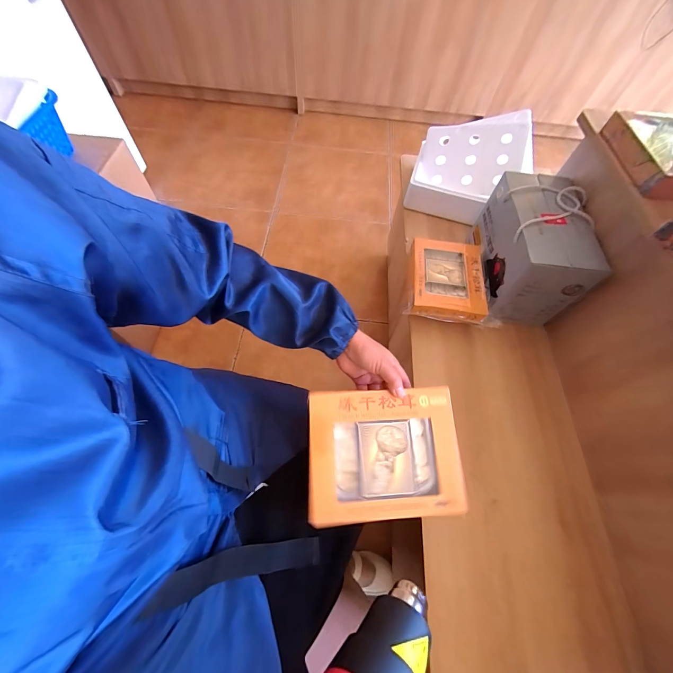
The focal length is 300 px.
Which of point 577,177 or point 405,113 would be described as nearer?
point 577,177

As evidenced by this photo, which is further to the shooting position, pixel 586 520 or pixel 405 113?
pixel 405 113

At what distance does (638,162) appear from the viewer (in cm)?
49.9

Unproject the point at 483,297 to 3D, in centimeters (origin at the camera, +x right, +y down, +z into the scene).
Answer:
(31.8, -8.5, 64.2)

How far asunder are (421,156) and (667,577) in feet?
3.219

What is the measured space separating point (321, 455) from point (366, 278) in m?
0.977

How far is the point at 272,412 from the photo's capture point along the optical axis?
0.470 meters

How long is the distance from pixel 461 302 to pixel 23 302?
64.4cm

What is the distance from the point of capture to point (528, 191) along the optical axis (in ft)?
2.085

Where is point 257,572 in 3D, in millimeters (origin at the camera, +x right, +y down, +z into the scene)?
(-96, 287, 362)

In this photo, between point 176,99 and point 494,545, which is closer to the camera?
point 494,545

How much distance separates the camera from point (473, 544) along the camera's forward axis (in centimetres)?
50.7

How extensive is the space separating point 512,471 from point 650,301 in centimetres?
36.7

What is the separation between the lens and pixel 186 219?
1.106ft

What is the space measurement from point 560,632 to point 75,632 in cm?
63.8

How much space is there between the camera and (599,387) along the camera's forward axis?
1.842ft

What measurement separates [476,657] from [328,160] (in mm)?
1843

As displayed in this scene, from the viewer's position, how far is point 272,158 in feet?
5.201

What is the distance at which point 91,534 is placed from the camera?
15.1 cm

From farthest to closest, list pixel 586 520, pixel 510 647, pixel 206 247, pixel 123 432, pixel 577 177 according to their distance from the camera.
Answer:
pixel 577 177, pixel 586 520, pixel 510 647, pixel 206 247, pixel 123 432

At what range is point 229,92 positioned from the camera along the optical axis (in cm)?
172.5

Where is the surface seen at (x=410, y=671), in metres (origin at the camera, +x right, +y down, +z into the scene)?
(0.055, 0.248, 0.220)

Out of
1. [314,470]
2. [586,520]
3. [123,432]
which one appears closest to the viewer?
[123,432]
